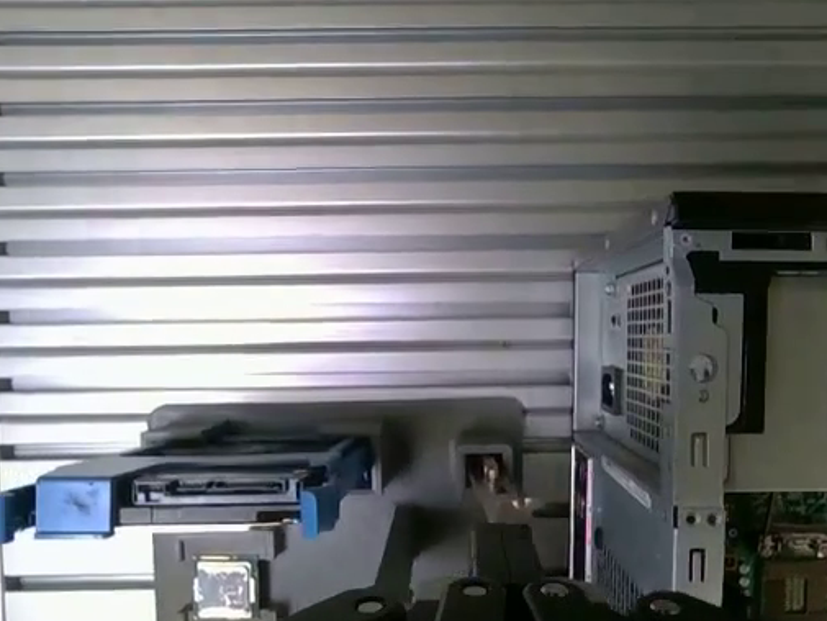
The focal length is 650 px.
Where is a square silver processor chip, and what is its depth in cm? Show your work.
Location: (226, 582)
Endpoints: (194, 589), (256, 589)
Size in pixels = 256 - 194 = 62 px
True size ≈ 3.5 cm
Distance = focal length * true size / size in pixels = 650 * 3.5 / 62 = 36.7 cm
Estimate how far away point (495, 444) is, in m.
0.34
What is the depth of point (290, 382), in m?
0.38
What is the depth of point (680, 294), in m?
0.21
